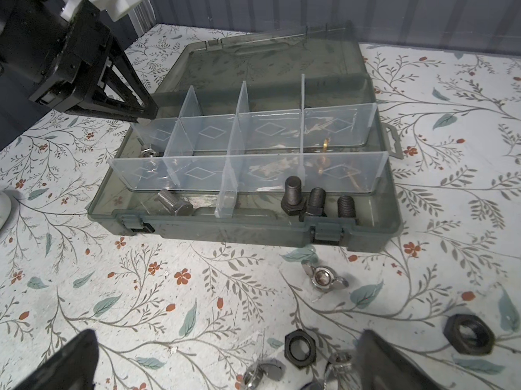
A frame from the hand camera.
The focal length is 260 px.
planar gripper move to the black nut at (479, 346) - right: 174 mm, down: 81 mm
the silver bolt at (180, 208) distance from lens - 284 mm
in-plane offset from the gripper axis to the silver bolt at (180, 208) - left: 55 mm, down: 49 mm
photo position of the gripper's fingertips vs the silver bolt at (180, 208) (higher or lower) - lower
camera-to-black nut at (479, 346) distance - 182 mm
